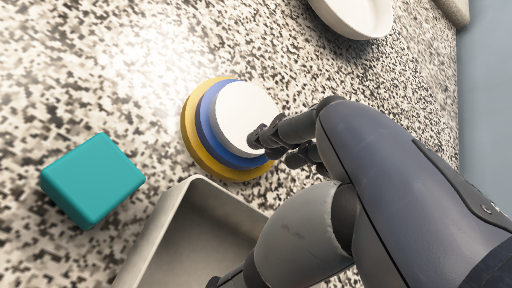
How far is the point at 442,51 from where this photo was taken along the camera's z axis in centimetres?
78.0

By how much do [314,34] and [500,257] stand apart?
0.48m

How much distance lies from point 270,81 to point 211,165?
0.16m

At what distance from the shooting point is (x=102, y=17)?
31.1 centimetres

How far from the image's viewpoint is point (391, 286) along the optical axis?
0.07m

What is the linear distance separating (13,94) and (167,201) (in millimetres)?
150

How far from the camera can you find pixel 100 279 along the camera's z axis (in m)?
0.24

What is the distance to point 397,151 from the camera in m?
0.10

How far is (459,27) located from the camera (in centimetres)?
86.7

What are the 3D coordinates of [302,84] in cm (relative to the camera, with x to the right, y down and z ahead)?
(6.7, -8.5, 44.7)

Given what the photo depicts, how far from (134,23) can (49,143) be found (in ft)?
0.50

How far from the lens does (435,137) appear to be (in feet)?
2.04

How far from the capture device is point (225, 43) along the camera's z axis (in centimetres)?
39.0

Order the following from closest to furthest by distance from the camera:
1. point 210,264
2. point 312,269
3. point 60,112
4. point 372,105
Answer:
point 312,269 < point 60,112 < point 210,264 < point 372,105

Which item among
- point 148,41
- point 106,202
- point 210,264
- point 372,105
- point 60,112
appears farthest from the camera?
point 372,105

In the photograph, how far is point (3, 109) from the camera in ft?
0.80

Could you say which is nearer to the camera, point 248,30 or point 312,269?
point 312,269

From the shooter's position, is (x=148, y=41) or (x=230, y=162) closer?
(x=230, y=162)

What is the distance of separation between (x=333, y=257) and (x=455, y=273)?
3.6 centimetres

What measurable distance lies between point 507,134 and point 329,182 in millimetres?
681

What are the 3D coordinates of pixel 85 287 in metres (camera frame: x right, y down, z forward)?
(-0.129, 0.109, 0.237)

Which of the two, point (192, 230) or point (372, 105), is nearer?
point (192, 230)

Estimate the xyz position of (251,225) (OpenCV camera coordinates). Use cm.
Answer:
(-0.4, 7.6, 29.0)
